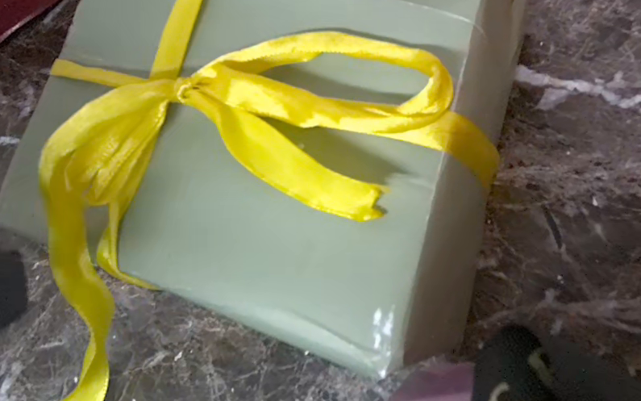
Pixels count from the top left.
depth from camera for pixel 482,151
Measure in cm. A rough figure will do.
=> The camera is 17 cm from pixel 482,151.
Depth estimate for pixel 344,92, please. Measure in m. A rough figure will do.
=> It's 0.17 m away.
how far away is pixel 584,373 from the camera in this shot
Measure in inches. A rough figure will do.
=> Close to 4 in.
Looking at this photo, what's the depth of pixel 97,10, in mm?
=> The camera is 237 mm from pixel 97,10.
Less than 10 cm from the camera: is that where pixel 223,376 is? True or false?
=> false
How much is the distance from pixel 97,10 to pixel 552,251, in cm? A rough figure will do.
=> Just about 20 cm.
